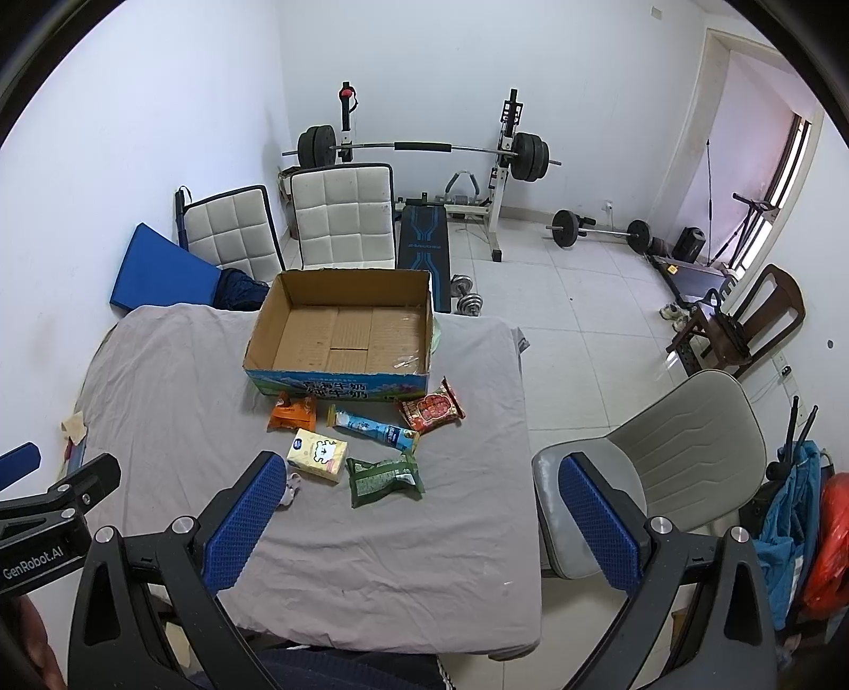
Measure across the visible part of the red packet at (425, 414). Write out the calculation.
True size: about 9.8 cm
Endpoints: (408, 424), (456, 397)
Size in the image = sqrt((456 - 408)^2 + (424 - 397)^2) = 55 px
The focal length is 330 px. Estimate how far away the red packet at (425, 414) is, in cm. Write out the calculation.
Depth = focal length * true size / size in the image = 330 * 9.8 / 55 = 58.8 cm
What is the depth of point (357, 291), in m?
0.682
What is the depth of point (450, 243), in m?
2.075
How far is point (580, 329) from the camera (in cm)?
168.7
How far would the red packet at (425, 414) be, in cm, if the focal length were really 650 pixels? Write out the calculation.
Depth = focal length * true size / size in the image = 650 * 9.8 / 55 = 115.8 cm
